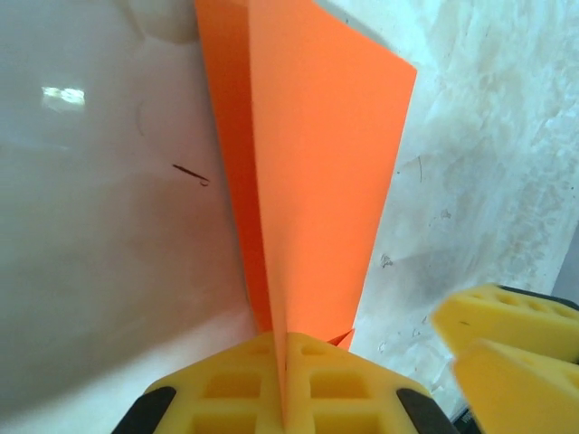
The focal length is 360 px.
Could you estimate how far the paper at (308, 162) is from the camera (metres)? Leave out the unit. 0.109
I'm checking: point (439, 129) further than 0.06 m from the camera? yes
Determine whether point (79, 212) or point (307, 19) is closer to the camera. point (79, 212)
Of the two, point (288, 74) and point (142, 104), which one is farther back? point (288, 74)
Let me know whether point (221, 57) is farther from the camera than 0.2 m. no
